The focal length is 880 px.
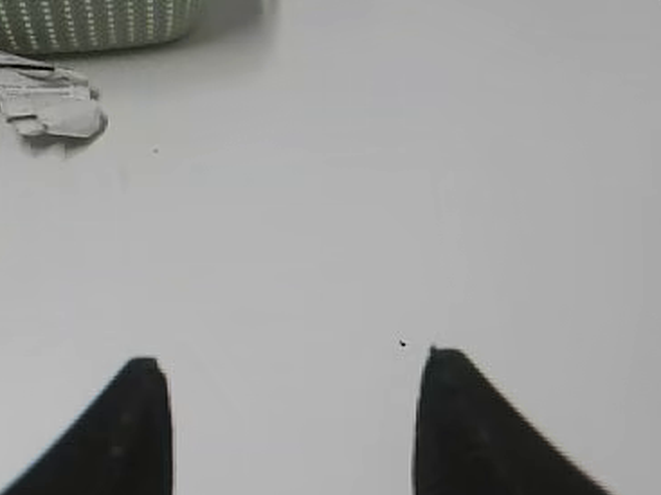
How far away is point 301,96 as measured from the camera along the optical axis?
18.95 inches

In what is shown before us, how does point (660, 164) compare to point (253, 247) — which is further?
point (660, 164)

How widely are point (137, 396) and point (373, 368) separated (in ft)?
0.931

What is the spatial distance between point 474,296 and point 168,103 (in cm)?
19.2

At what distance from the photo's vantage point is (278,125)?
0.466 meters

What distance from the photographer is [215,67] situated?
0.490m

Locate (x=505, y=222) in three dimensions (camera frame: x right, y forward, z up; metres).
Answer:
(0.086, 0.437, 0.012)

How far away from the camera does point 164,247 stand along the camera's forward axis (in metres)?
0.411

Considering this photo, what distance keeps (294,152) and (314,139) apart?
1.5 cm

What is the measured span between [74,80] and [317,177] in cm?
14.2

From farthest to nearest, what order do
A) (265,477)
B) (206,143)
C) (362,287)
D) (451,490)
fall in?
(206,143) → (362,287) → (265,477) → (451,490)

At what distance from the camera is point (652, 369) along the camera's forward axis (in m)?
0.393

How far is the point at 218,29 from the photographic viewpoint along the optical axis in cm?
50.9

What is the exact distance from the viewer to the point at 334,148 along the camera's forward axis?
45.9 cm

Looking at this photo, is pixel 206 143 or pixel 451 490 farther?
pixel 206 143

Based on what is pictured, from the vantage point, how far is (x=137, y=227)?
1.367 feet

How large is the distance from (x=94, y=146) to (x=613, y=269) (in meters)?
0.263

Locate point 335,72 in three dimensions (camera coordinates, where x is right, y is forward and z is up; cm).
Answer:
(0.3, 49.4, 9.8)

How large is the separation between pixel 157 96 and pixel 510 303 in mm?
216

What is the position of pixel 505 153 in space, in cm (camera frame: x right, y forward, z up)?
(9.2, 46.6, 4.9)

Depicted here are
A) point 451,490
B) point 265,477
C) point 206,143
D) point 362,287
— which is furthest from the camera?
point 206,143

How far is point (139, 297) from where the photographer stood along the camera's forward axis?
393 millimetres

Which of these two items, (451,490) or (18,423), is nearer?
(451,490)
